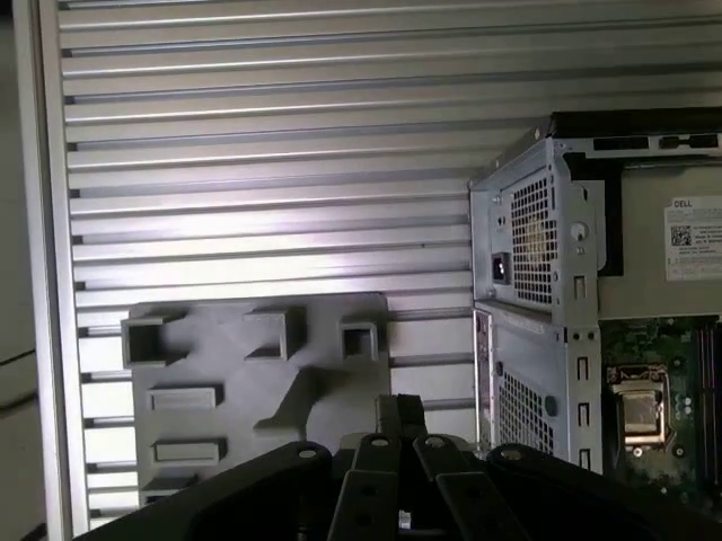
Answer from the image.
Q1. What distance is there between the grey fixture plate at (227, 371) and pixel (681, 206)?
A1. about 13.1 in

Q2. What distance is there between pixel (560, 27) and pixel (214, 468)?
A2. about 18.5 in

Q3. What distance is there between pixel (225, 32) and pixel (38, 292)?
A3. about 10.8 in

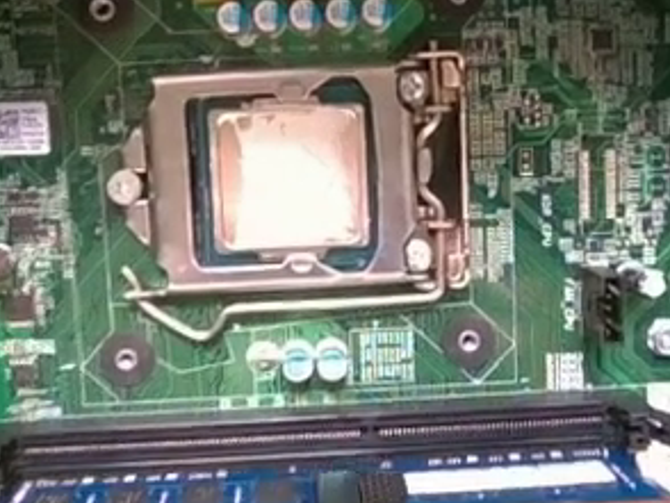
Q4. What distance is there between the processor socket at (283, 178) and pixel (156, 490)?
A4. about 2.7 in

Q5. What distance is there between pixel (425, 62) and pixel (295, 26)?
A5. about 1.1 in

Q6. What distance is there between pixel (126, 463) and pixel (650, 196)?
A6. about 5.0 in

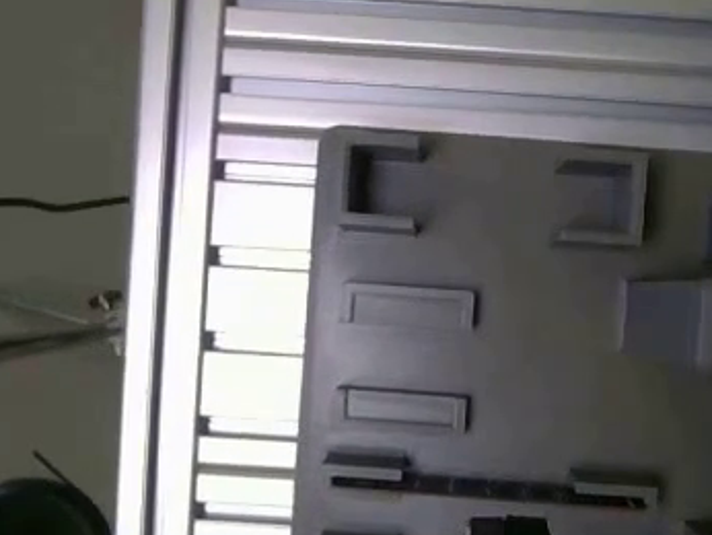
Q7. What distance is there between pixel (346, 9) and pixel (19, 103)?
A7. about 38.5 in

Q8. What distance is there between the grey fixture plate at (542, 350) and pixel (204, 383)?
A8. about 6.1 in

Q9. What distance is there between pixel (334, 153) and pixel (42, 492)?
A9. about 39.2 in

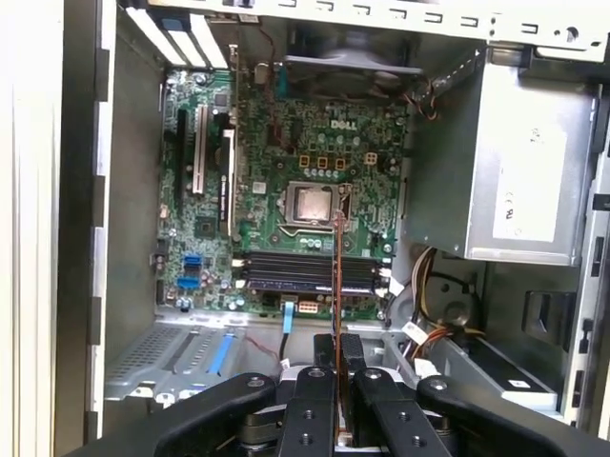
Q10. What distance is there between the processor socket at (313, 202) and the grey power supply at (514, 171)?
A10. about 7.4 in

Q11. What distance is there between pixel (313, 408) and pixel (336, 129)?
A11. about 12.9 in

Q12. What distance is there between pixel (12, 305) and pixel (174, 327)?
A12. about 7.3 in

